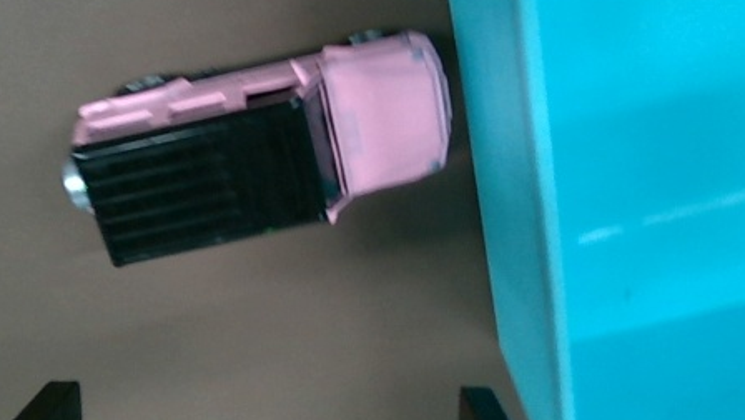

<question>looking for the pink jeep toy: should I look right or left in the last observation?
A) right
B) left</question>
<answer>B</answer>
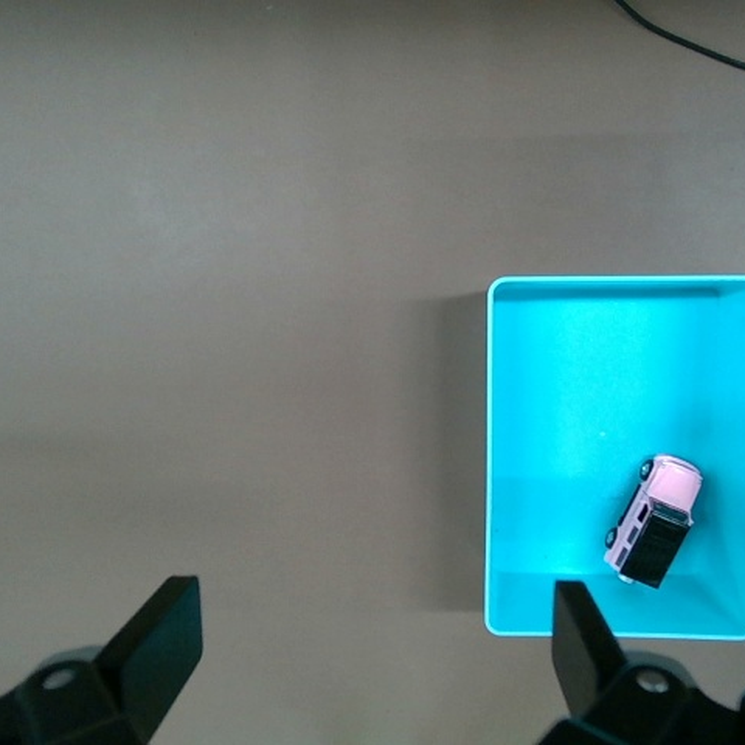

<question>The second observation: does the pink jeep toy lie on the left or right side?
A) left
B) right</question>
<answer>B</answer>
